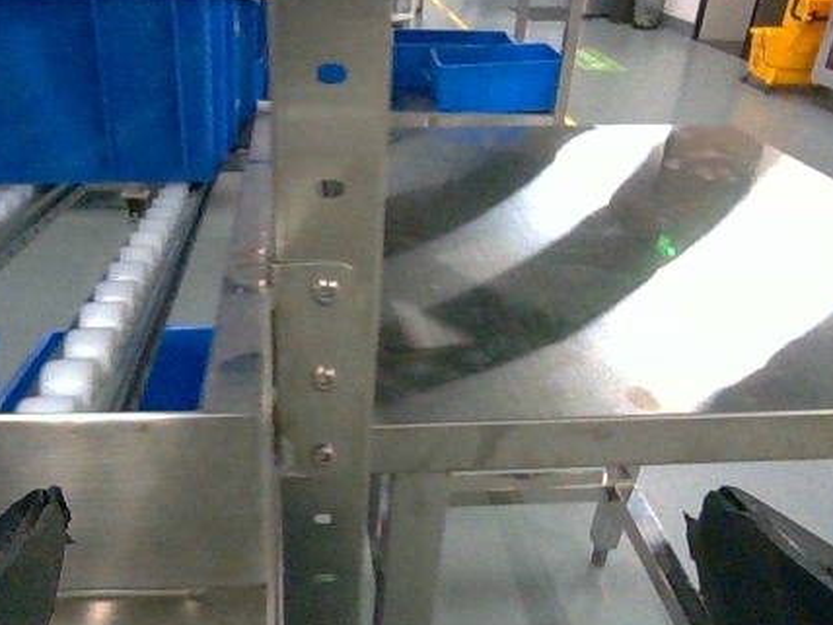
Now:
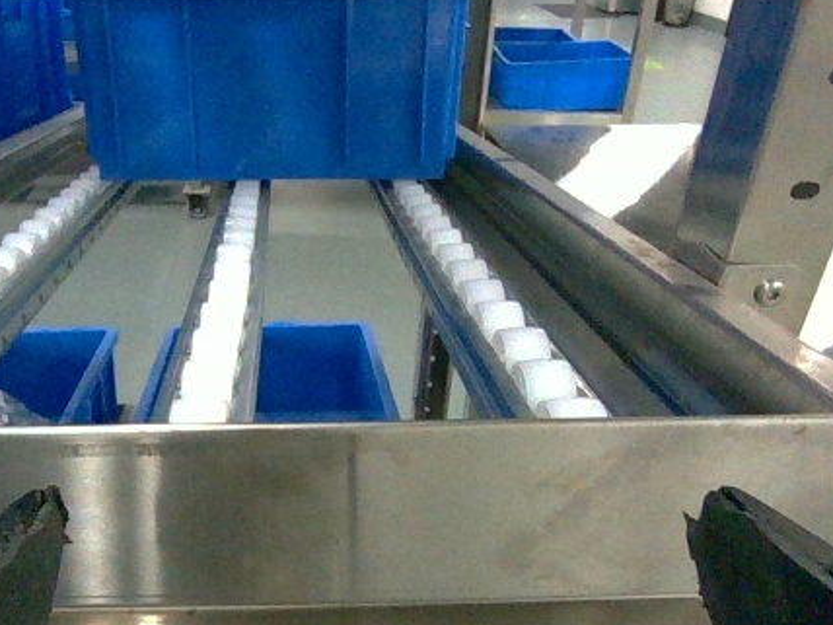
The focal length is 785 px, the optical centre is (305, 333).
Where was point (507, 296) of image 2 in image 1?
[146, 297]
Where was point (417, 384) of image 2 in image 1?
hidden
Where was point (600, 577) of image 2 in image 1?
out of view
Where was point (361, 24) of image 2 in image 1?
[109, 29]
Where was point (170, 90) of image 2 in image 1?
out of view
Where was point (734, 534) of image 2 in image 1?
on the gripper
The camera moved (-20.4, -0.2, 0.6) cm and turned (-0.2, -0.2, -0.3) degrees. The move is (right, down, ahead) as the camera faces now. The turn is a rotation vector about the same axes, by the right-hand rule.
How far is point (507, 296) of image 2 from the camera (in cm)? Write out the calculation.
Same point in image 1: (146, 297)
Lens distortion: small
Without the rotation = (146, 297) rotated by (0.2, 0.2, 0.3) degrees = (149, 293)
Shift in x = 149 - 507 = -358 px
Pixels from centre = 149 - 305 = -156 px
Depth = (focal length * move right - pixels from centre * move ahead) / shift = (785 * (-20.4) - (-156) * 0.6) / (-358) = (-16014 - (-93.6)) / (-358) = -15920.4 / (-358) = 44.5 cm
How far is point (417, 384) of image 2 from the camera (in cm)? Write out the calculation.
Same point in image 1: hidden, so can't triangulate
Depth: about 121.4 cm
